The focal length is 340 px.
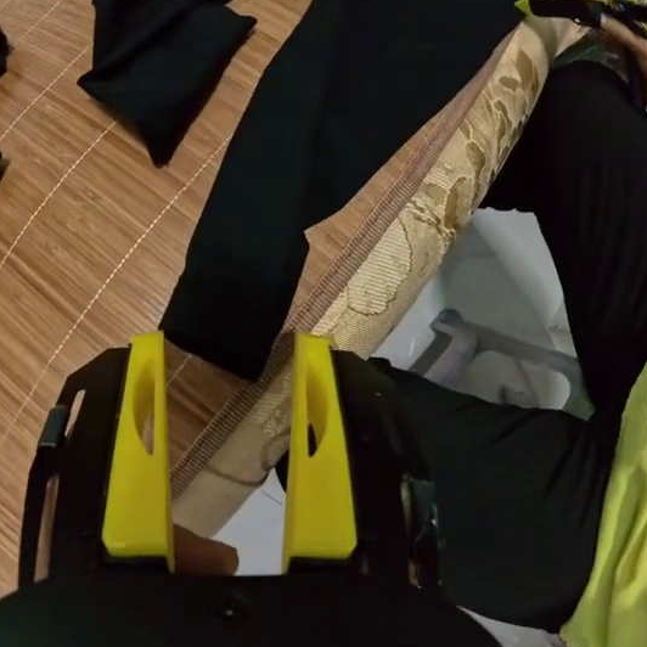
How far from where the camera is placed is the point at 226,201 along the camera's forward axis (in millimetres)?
186

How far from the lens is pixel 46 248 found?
6.13 inches

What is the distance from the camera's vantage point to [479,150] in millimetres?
256

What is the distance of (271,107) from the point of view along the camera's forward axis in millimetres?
192

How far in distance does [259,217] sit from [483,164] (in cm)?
20.0

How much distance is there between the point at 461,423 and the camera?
0.281 m

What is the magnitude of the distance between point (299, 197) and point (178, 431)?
15.6cm

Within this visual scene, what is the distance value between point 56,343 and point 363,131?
0.777ft

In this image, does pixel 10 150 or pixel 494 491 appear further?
pixel 494 491

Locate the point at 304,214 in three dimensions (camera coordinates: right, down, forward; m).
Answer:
(-0.009, -0.065, 0.202)

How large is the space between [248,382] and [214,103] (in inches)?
6.98

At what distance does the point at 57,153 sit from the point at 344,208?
187mm

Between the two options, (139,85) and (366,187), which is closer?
(139,85)

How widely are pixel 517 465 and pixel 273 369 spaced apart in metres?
0.214

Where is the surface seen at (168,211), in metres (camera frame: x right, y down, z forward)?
(-0.087, -0.068, 0.180)

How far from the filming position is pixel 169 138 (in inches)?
6.70

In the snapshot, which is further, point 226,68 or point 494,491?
point 494,491

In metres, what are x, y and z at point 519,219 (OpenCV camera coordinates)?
(0.645, -0.327, 1.017)

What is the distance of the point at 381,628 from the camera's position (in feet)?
0.145

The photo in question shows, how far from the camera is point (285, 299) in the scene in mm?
199

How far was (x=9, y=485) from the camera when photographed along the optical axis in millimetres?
145
